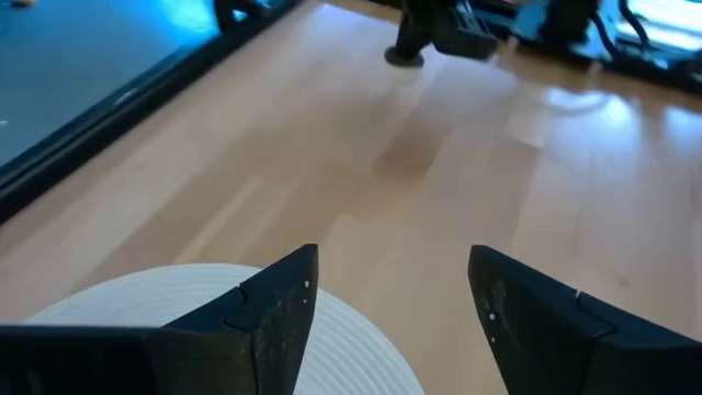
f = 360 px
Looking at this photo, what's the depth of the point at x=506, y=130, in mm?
The camera is 393 millimeters from the point at x=506, y=130.

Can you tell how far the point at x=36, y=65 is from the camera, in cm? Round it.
Roughly 41 centimeters from the viewpoint.

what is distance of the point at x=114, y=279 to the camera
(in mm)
The depth is 261 millimeters.

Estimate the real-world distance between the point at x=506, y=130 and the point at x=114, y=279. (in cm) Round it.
About 40 centimeters, straight-line.

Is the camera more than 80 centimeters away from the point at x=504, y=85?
nope

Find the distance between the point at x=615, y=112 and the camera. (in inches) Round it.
The depth is 17 inches.

